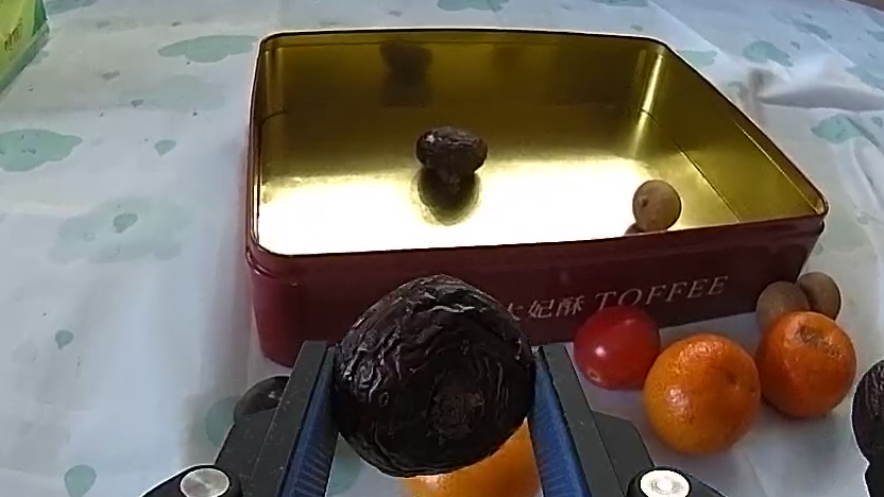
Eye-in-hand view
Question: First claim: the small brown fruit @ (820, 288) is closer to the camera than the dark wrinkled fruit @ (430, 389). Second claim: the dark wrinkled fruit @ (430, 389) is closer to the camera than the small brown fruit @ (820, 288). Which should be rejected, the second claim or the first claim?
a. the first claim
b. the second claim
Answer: a

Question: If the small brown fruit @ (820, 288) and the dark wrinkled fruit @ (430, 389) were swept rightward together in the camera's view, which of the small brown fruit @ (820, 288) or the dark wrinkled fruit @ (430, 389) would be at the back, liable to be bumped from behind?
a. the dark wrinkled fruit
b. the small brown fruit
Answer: a

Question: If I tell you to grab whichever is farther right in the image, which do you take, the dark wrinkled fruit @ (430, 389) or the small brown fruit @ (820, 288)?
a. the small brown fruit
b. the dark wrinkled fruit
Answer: a

